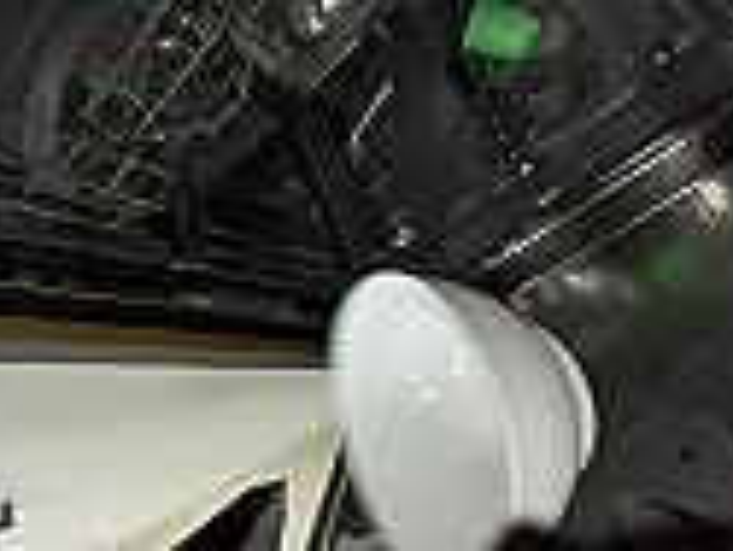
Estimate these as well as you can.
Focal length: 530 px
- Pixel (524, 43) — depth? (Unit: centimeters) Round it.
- 63 cm
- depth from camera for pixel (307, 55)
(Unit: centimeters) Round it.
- 77 cm
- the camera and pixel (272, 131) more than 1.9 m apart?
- no
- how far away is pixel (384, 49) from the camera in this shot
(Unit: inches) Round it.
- 30 in
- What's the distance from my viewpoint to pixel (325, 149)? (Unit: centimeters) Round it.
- 73 cm
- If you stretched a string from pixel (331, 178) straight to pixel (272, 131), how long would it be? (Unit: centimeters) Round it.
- 13 cm
